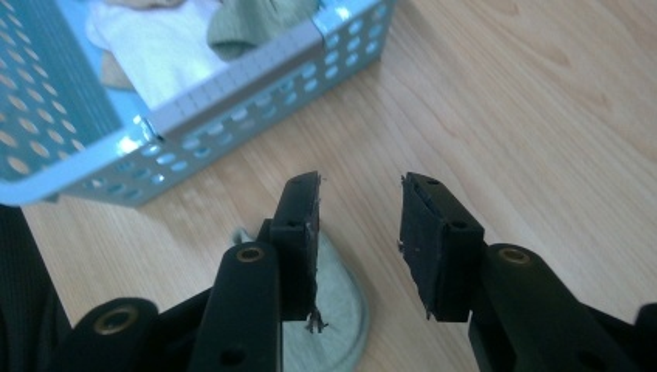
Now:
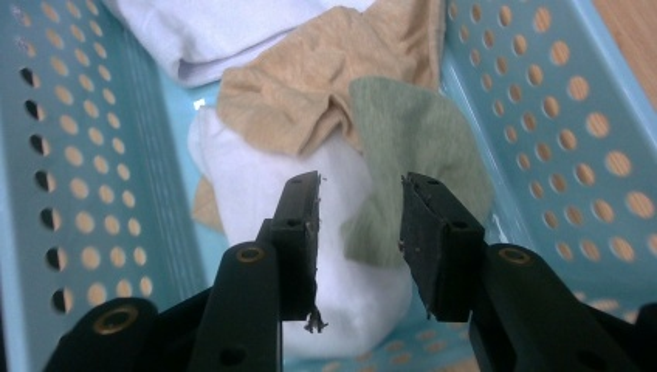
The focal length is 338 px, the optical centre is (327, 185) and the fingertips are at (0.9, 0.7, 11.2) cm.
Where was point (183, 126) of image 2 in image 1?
[76, 16]
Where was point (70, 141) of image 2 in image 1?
out of view
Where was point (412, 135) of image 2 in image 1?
out of view
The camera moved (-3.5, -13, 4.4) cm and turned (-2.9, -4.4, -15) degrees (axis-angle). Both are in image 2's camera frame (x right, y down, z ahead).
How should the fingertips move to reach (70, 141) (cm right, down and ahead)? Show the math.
Match in image 1: out of view, so can't triangulate
Depth ≈ 14.5 cm
Right of the camera ≈ -11.2 cm
Down from the camera ≈ -1.9 cm
From the fingertips = (right, down, depth) - fingertips = (-11.2, -1.9, 14.5) - (0.9, 0.7, 11.2) = (-12.1, -2.6, 3.3) cm
Is that point where the fingertips would close? no
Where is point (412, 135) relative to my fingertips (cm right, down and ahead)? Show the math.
Match in image 1: out of view, so can't triangulate
Depth ≈ 14.3 cm
Right of the camera = (x - centre x) · depth / focal length = (412 - 327) · 14.3 / 338 = 3.6 cm
Down from the camera = (y - centre y) · depth / focal length = (135 - 185) · 14.3 / 338 = -2.1 cm
From the fingertips = (right, down, depth) - fingertips = (3.6, -2.1, 14.3) - (0.9, 0.7, 11.2) = (2.7, -2.8, 3.1) cm
Is that point where the fingertips would close? no
